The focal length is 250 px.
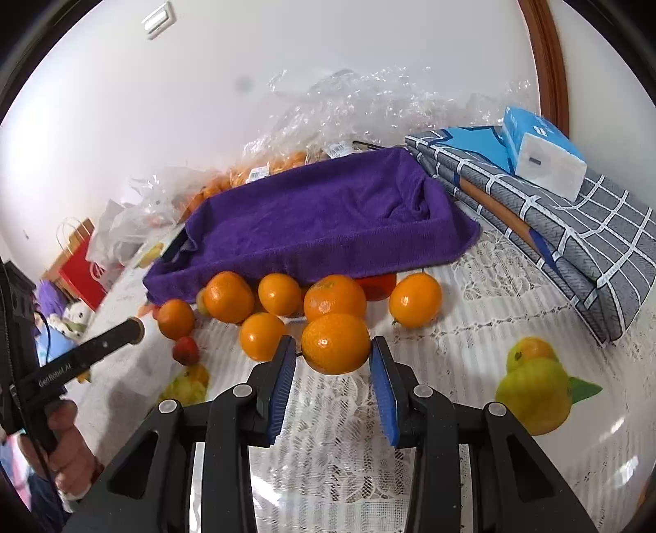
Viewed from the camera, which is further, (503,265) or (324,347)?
(503,265)

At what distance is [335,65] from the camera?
0.361 metres

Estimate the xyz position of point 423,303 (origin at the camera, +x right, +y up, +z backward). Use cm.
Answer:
(5.4, -1.4, -14.4)

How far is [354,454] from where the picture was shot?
109 millimetres

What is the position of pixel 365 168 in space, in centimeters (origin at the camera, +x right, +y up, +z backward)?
(4.5, 15.5, -32.9)

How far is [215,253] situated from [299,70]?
1.305ft

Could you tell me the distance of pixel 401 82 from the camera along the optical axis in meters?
0.360

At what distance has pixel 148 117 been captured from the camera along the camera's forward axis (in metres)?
0.419

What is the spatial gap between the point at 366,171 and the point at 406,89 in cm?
22.6

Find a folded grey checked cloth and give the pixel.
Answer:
(574,229)

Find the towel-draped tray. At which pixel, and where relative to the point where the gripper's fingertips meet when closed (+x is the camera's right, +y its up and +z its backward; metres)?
[311,217], offset (-0.026, 0.108, -0.158)

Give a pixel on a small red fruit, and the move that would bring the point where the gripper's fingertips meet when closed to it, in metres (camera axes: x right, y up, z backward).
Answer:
(185,350), offset (-0.121, -0.022, -0.046)

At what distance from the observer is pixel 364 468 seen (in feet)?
0.333

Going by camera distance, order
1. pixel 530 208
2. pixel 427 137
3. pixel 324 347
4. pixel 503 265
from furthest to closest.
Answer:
pixel 427 137, pixel 503 265, pixel 530 208, pixel 324 347

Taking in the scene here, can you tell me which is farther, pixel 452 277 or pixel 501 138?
pixel 501 138

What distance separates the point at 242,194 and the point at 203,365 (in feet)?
0.928

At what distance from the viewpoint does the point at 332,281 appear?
0.166m

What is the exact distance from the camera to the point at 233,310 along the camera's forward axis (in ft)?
0.617

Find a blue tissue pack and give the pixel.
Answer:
(541, 151)

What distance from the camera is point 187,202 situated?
1.368 feet

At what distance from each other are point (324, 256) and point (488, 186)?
0.158 meters
